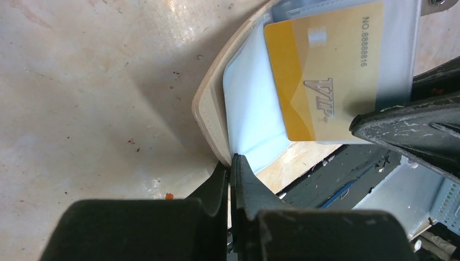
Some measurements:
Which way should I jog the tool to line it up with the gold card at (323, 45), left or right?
right
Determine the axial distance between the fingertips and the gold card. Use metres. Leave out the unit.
0.027
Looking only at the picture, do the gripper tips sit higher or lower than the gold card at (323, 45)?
lower
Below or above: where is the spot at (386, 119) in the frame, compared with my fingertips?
above
